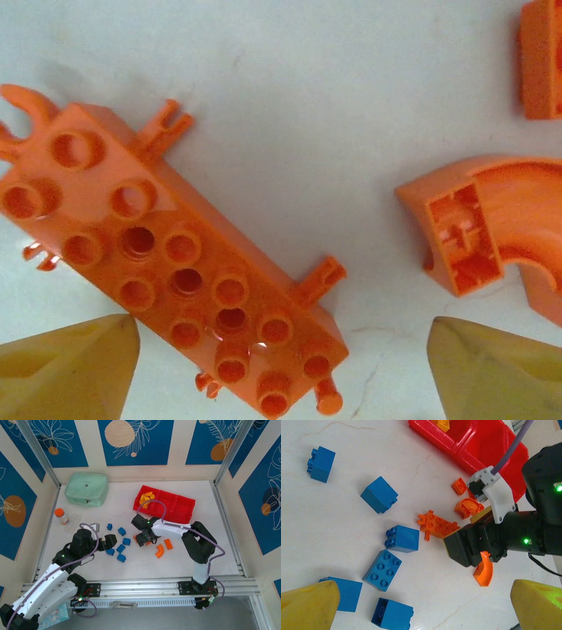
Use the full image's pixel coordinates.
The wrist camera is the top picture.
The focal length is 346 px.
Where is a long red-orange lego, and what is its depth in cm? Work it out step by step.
Position in the image: (176, 281)
Opposite edges: (33, 128), (340, 362)
Span in pixels = √((340 - 33)² + (362 - 128)²) = 386 px
Actual span ≈ 9.9 cm
Depth = focal length · actual span / span in pixels = 346 · 9.9 / 386 = 8.9 cm
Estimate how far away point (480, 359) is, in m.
0.072
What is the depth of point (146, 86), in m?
0.093
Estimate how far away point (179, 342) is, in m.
0.089
